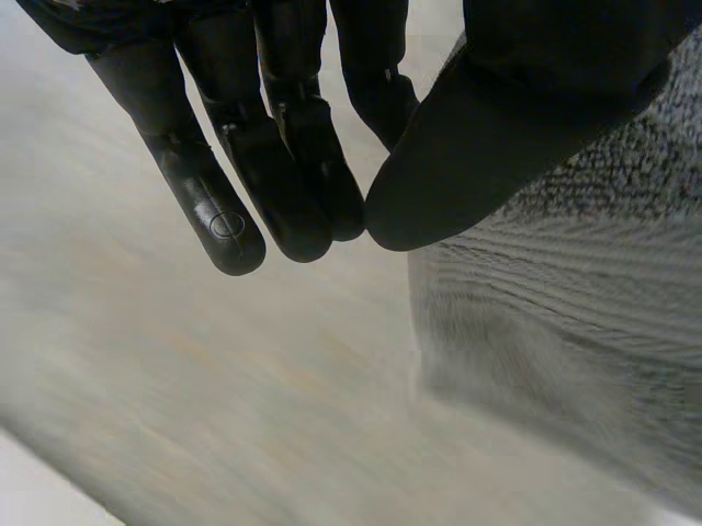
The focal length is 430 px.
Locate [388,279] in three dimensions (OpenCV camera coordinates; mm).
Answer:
(48, 17, 564)

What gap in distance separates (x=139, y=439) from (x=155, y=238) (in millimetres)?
270

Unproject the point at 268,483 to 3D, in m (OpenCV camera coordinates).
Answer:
(-0.105, 0.271, 0.534)

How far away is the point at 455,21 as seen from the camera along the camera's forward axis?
0.624 meters

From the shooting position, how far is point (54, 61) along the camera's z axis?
671 mm

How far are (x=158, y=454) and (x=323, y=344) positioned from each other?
0.256m

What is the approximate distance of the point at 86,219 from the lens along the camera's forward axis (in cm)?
61.9

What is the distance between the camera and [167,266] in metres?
0.594

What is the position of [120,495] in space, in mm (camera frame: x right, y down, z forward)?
(-298, 295, 548)

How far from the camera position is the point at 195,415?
1.823 feet

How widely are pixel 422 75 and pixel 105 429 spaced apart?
25.58 inches

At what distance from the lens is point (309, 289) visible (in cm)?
56.9

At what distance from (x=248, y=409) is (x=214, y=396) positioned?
49 millimetres

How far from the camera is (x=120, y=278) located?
1.962 ft

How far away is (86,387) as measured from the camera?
1.894ft

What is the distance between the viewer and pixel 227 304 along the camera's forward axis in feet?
1.889

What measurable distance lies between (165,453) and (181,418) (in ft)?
0.158

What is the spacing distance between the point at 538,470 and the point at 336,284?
0.334m
